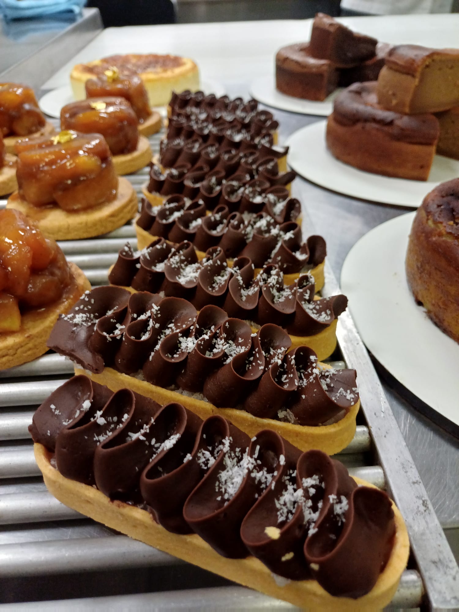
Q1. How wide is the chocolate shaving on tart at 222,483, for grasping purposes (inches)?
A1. About 1.6 inches

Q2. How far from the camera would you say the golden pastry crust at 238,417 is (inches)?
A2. About 10.2 inches

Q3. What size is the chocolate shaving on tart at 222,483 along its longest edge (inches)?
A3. About 5.4 inches

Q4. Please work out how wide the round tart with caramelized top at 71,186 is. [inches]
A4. About 3.1 inches

